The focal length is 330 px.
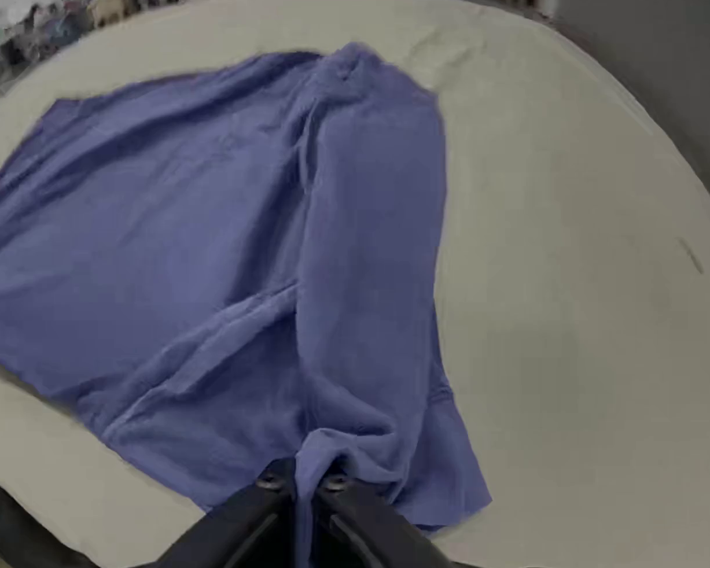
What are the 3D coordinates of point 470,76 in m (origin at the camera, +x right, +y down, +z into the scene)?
(0.140, -0.238, 0.322)

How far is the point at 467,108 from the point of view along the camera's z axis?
0.28m

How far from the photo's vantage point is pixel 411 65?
32.7 cm

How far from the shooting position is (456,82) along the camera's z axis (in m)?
0.31

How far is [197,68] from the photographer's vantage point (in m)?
0.34

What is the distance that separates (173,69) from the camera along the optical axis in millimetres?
346

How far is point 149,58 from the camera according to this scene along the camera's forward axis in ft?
1.31

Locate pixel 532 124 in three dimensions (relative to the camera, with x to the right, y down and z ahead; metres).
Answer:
(0.176, -0.157, 0.273)

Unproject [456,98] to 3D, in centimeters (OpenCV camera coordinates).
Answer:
(10.4, -18.2, 28.7)

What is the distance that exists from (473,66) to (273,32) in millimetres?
295

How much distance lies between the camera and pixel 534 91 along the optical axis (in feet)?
1.06

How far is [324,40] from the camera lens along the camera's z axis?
0.37m

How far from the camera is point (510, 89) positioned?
31.4 centimetres
